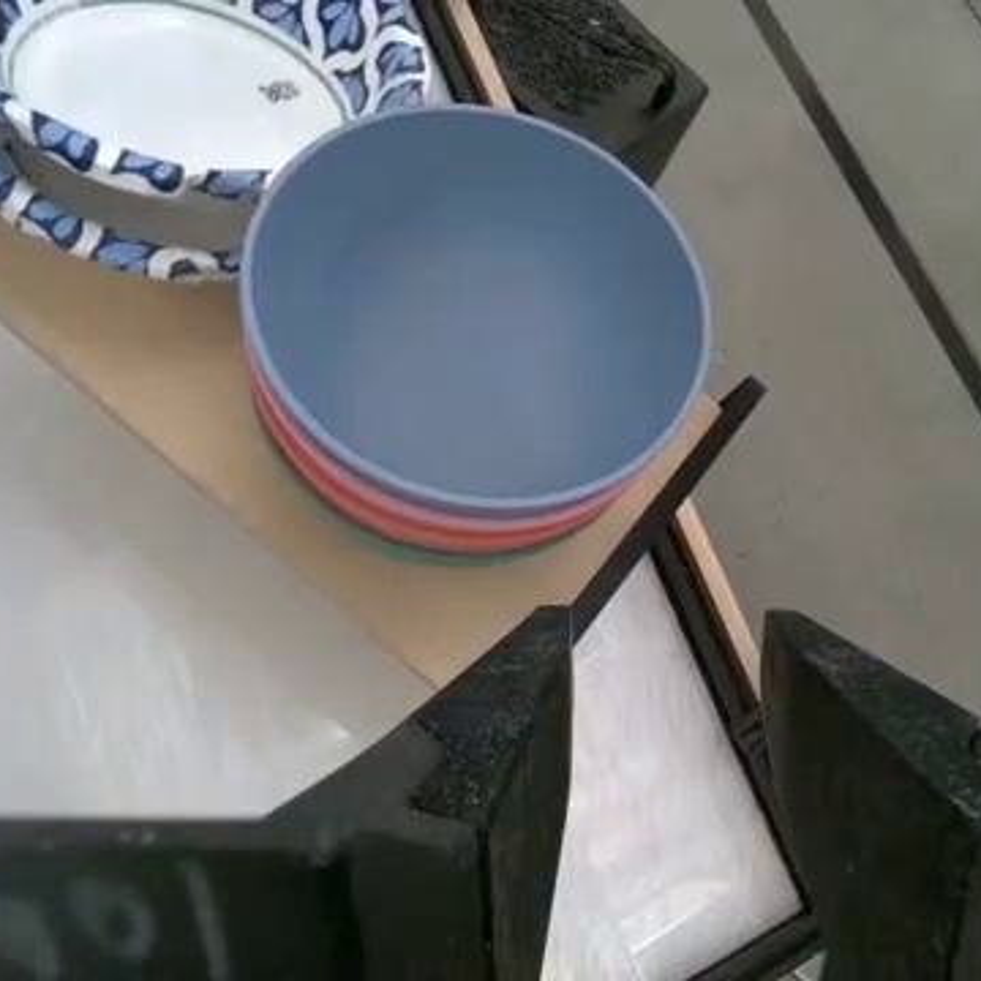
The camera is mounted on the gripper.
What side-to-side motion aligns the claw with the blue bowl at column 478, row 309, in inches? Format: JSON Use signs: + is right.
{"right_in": -2.1}
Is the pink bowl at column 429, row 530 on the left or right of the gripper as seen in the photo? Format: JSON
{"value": "left"}
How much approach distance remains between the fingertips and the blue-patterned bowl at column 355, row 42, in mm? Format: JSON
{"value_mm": 329}
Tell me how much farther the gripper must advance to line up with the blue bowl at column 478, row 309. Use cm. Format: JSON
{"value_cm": 23.9}
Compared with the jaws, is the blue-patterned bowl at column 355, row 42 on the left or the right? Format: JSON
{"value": "left"}
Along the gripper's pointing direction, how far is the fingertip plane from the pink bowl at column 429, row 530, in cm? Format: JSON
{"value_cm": 15.6}
